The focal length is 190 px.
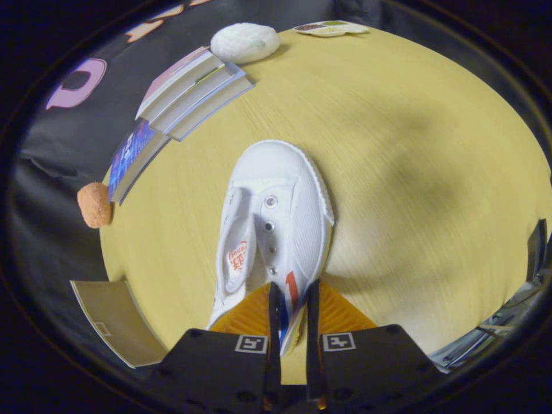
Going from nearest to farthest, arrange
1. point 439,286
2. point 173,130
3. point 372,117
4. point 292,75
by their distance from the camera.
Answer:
point 439,286, point 372,117, point 292,75, point 173,130

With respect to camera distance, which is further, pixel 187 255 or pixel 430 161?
pixel 187 255

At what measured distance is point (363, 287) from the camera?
5.73 inches

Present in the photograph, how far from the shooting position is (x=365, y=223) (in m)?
0.16

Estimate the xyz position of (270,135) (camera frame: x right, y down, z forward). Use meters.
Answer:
(-0.008, -0.099, 0.213)

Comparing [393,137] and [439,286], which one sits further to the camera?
[393,137]

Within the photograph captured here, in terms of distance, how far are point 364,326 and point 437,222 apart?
13.1 centimetres

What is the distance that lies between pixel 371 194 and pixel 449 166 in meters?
0.10

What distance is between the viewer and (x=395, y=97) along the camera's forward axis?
0.16m

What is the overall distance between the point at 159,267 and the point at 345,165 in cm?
33.2

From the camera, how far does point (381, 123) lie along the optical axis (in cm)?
16.3

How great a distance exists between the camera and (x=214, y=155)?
0.24 metres

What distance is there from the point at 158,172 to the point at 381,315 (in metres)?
0.41

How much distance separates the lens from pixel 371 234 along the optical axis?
15.2cm

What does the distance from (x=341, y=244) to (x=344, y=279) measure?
39mm

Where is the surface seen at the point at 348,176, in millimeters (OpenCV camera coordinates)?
(70, -34, 170)

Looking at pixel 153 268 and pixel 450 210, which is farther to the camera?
pixel 153 268

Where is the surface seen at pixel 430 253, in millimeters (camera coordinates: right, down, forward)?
(140, 48, 124)

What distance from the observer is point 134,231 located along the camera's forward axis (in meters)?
0.32

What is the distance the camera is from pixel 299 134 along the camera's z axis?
0.20 m

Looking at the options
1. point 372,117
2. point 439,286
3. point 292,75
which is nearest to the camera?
point 439,286

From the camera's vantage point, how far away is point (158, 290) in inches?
10.41

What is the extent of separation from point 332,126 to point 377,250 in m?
0.16
